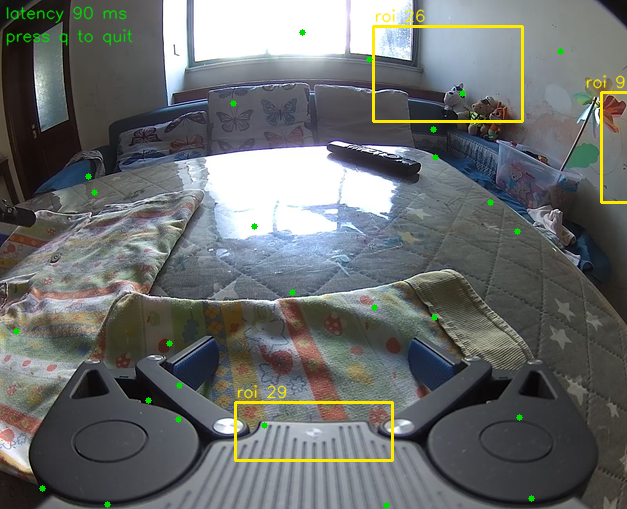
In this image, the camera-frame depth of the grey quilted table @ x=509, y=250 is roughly twenty-four centimetres.
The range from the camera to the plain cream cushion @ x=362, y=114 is one hundred fifty-three centimetres.
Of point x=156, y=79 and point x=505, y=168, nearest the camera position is point x=505, y=168.
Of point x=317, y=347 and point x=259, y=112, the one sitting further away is point x=259, y=112.
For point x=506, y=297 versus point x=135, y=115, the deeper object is point x=135, y=115.
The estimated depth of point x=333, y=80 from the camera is two hundred centimetres.
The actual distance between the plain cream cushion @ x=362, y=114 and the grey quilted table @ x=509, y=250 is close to one hundred fifty-eight centimetres.
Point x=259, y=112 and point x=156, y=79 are eighty-one centimetres apart.
